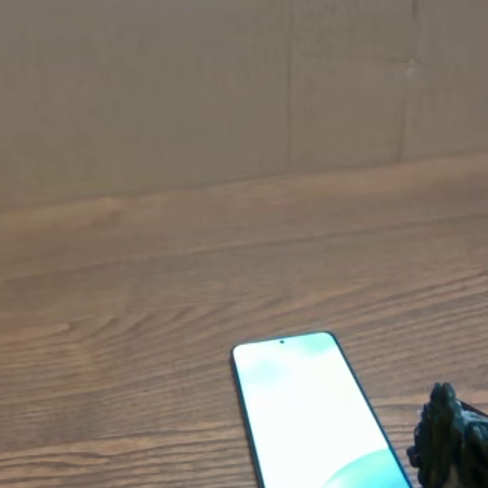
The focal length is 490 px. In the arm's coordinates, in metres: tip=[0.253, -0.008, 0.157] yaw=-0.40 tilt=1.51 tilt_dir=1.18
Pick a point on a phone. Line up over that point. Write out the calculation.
Phone: pixel (330, 470)
Where the gripper would land: below the image
Error right in the image ≈ 0.059 m
Error up in the image ≈ 0.099 m
Image right, in the arm's axes = (cos(yaw), sin(yaw)) = (cos(-0.40), sin(-0.40)) = (0.921, -0.389)
Image up, in the arm's axes = (-sin(yaw), cos(yaw)) = (0.389, 0.921)
Move = error right × image right + error up × image up = 0.059 × (0.921, -0.389) + 0.099 × (0.389, 0.921) = (0.093, 0.068) m
Goal = tip + move = (0.253, -0.008) + (0.093, 0.068) = (0.346, 0.060) m
Distance to move = √(0.093² + 0.068²) = 0.115 m
Already lined up (within 0.02 m)? 0.115 ≥ 0.02, so no
